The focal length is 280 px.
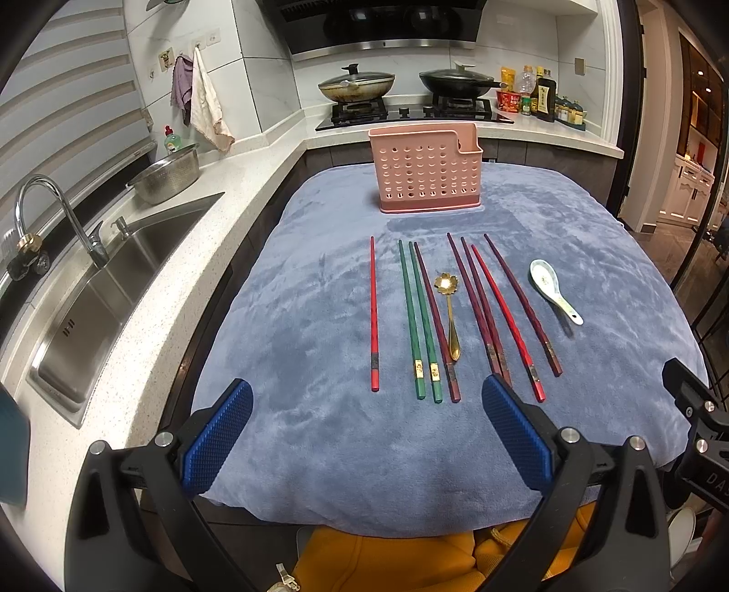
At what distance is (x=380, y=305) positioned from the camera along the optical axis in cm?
32.6

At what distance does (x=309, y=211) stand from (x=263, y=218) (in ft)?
0.39

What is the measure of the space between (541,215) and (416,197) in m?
0.23

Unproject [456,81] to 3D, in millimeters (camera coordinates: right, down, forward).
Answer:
(356, -828, 808)

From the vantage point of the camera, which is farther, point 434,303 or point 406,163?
point 406,163

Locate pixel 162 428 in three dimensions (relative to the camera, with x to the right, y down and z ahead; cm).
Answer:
(-23.5, 15.5, 23.5)

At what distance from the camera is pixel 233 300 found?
39.4cm

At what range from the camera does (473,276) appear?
33.6 centimetres

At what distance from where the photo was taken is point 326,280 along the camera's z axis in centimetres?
36.6

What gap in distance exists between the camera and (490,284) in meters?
0.32

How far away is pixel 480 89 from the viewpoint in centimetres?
82.6

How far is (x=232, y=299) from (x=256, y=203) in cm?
22.2

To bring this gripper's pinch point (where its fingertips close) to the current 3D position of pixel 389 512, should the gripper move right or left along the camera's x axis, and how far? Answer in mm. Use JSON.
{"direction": "right", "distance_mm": 20}

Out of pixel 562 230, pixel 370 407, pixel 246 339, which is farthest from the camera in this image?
pixel 562 230

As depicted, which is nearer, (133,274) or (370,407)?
(370,407)

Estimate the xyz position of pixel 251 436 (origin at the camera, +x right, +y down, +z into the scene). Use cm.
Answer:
(-11.1, 13.8, 23.2)

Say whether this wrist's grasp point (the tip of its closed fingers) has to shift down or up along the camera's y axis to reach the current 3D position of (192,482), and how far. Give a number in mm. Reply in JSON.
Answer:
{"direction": "down", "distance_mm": 18}

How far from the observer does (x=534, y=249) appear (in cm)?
35.4

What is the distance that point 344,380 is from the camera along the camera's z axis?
267mm

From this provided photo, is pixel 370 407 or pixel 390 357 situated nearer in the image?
pixel 370 407

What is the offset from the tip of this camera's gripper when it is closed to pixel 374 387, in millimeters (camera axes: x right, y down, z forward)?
(10, 51, 121)

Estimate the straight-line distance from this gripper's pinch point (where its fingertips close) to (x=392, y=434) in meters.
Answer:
0.13

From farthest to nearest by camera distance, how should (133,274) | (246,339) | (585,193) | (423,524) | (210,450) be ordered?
(133,274)
(585,193)
(246,339)
(423,524)
(210,450)

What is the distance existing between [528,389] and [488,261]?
0.19 m

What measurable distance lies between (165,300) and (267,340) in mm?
172

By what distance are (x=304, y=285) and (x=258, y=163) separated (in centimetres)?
53.7

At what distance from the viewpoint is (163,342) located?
0.27 m
